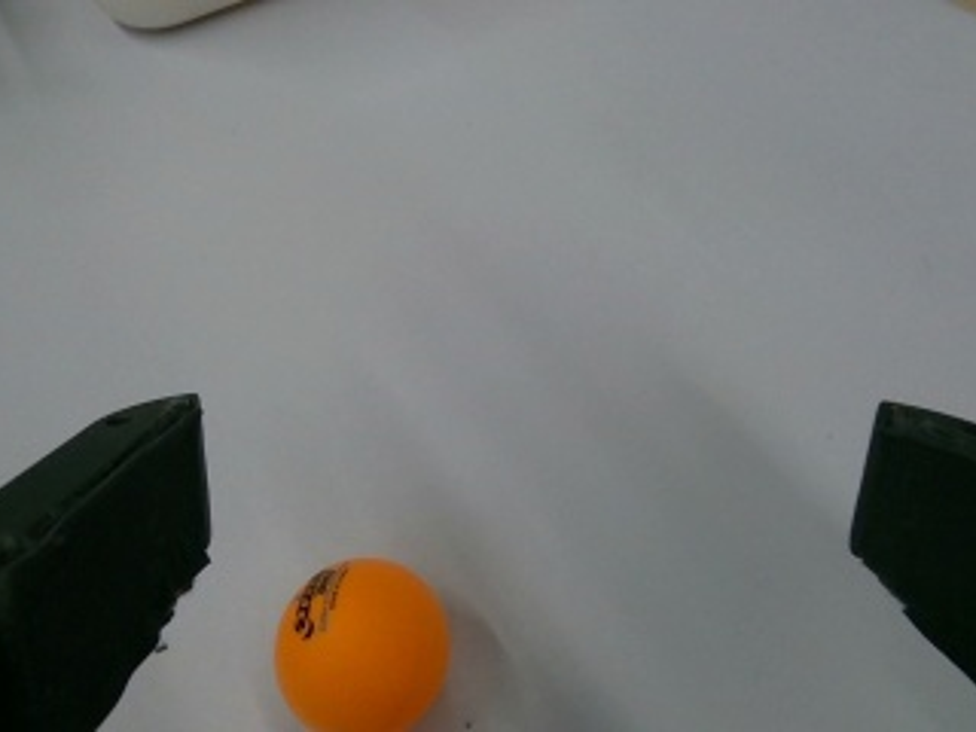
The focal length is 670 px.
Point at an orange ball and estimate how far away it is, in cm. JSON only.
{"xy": [361, 642], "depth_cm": 14.1}
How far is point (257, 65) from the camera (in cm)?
31.8
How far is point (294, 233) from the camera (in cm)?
25.6
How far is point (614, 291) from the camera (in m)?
0.235
